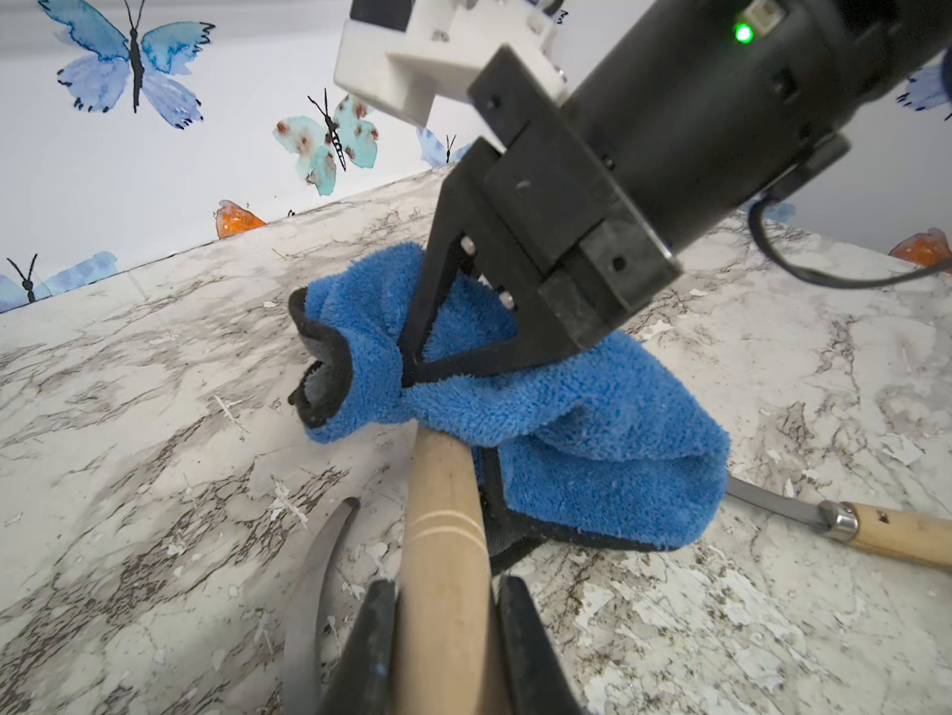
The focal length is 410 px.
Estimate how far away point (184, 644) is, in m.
0.176
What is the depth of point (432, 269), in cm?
13.3
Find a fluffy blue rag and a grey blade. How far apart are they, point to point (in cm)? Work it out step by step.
Fluffy blue rag: at (612, 447), depth ≈ 13.5 cm
Grey blade: at (796, 509), depth ≈ 21.2 cm
Difference across the image ≈ 13.9 cm
Depth difference = 21.2 - 13.5 = 7.7 cm
Total distance = √(difference across the image² + depth difference²) = √(13.9² + 7.7²) = 15.9 cm
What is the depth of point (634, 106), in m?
0.091
